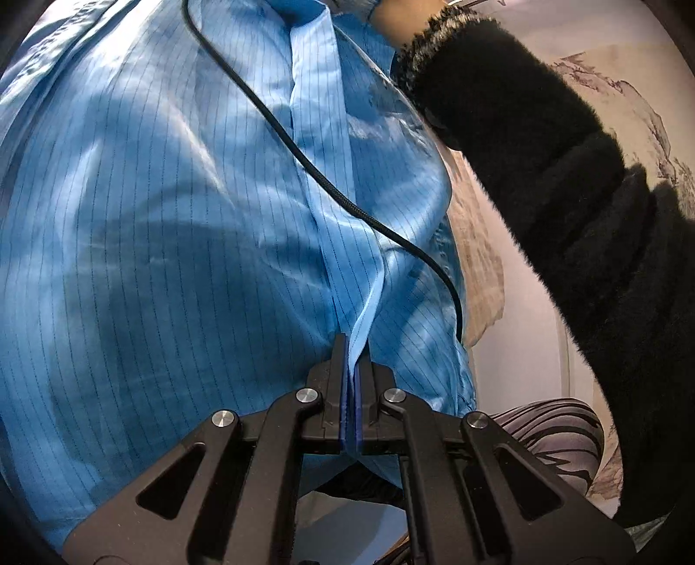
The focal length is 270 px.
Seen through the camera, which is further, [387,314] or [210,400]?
[387,314]

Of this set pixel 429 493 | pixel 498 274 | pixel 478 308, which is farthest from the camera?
pixel 498 274

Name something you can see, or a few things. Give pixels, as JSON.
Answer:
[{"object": "black fuzzy sleeve", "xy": [565, 182]}, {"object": "black cable", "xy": [304, 160]}, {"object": "blue garment", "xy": [152, 243]}]

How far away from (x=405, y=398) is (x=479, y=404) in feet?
4.346

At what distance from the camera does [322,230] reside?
12.6cm

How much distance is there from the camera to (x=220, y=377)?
3.35 inches

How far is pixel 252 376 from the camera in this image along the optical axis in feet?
0.309

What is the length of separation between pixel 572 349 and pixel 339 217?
4.311ft

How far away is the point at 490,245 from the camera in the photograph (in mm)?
548

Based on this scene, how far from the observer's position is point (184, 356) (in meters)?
0.077

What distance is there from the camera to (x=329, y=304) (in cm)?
12.5

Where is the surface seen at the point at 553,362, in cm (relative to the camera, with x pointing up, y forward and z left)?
(-38.3, 87.8, -90.6)

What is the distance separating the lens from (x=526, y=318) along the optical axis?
38.14 inches

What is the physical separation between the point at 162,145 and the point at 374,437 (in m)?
0.123

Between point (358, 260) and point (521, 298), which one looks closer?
point (358, 260)

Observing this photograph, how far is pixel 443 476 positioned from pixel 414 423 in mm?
21

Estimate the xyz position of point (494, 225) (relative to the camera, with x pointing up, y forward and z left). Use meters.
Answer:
(0.221, 1.036, -0.643)

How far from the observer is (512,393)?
0.991 meters
